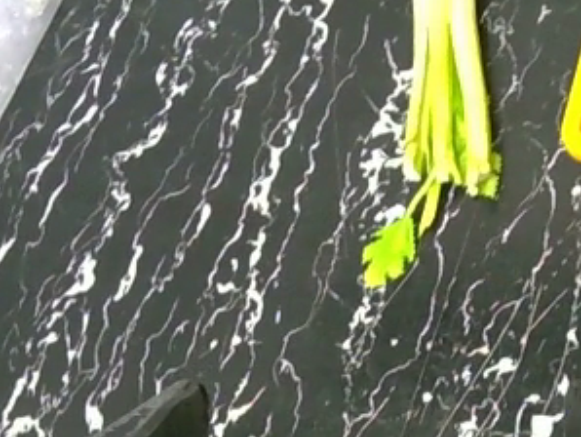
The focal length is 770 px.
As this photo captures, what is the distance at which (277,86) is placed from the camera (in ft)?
2.309

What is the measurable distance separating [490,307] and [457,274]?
3.6 centimetres

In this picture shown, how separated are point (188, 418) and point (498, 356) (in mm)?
378

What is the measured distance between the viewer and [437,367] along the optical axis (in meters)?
0.496

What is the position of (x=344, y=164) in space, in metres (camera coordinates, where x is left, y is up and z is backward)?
(-0.044, 0.042, -0.622)

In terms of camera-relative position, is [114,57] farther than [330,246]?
Yes

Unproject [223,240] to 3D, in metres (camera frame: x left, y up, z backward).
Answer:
(0.054, -0.020, -0.651)

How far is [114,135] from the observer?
2.595ft

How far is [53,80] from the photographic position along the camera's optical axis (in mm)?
889

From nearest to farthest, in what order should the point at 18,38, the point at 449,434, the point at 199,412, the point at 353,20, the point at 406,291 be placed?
1. the point at 199,412
2. the point at 449,434
3. the point at 406,291
4. the point at 353,20
5. the point at 18,38

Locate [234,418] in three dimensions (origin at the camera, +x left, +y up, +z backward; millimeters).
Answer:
(41, -148, -562)

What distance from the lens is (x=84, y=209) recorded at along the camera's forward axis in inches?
29.95

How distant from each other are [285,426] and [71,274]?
0.289 m

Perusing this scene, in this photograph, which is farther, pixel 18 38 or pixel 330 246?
pixel 18 38

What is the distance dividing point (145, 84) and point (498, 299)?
454 millimetres

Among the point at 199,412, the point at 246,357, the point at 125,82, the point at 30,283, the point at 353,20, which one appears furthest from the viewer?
the point at 125,82

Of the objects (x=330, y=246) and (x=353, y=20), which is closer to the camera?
(x=330, y=246)

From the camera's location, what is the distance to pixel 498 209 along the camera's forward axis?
20.85 inches

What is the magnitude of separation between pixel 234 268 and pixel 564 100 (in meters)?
0.286

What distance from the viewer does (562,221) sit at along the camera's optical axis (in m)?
0.499

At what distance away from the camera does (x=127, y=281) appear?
0.686m

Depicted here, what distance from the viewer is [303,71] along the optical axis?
69.7cm

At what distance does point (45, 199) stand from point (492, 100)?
1.500ft
